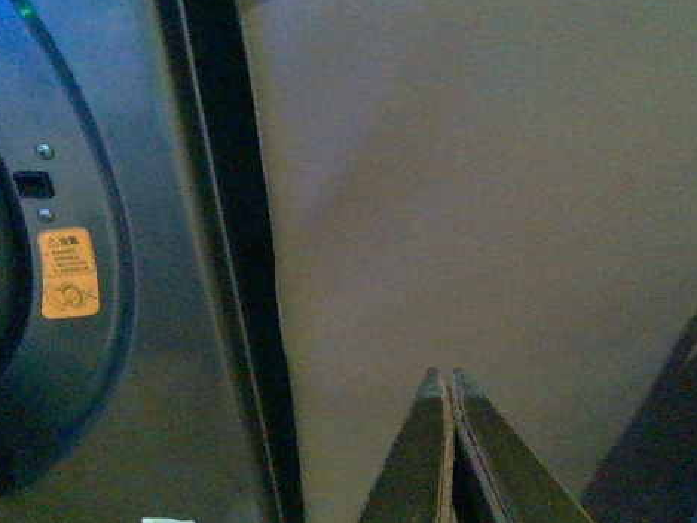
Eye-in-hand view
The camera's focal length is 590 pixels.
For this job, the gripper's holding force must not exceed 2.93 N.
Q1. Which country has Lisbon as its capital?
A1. Portugal

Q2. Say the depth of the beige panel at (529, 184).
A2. approx. 31.3 centimetres

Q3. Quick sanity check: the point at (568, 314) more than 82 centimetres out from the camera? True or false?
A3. false

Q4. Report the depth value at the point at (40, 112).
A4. approx. 29.9 centimetres

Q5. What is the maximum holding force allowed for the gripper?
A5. The maximum holding force allowed is 2.93 N.

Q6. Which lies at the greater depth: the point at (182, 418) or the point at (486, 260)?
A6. the point at (182, 418)

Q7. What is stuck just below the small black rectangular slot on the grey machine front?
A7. an orange label

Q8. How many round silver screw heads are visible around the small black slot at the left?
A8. two

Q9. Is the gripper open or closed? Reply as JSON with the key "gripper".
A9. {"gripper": "closed"}

